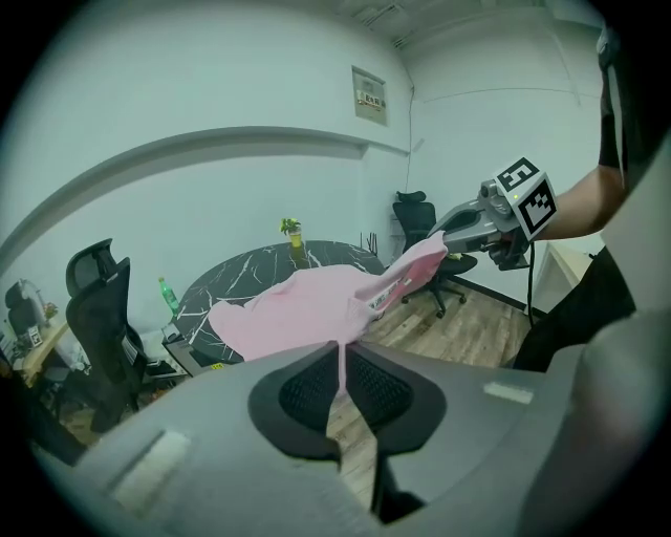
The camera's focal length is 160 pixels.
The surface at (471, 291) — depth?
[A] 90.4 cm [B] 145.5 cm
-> B
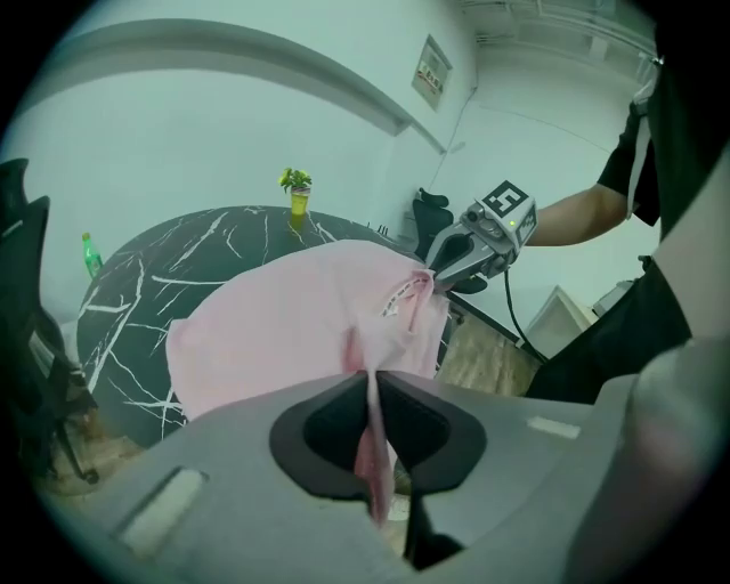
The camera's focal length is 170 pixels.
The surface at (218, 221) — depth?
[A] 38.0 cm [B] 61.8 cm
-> A
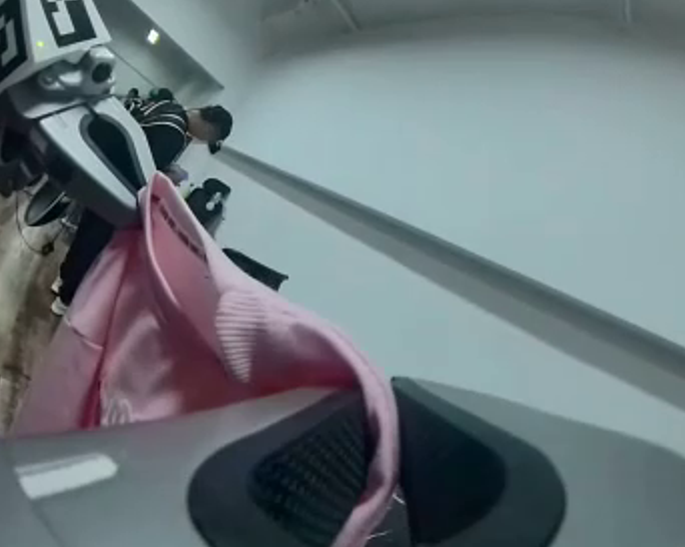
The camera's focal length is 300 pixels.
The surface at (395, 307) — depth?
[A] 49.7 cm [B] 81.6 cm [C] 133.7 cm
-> C
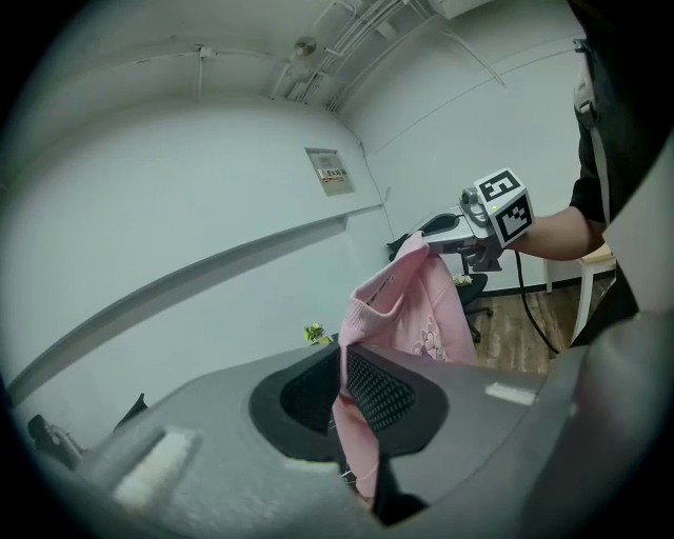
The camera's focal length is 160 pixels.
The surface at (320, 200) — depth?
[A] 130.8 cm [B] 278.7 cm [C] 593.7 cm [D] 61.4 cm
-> A
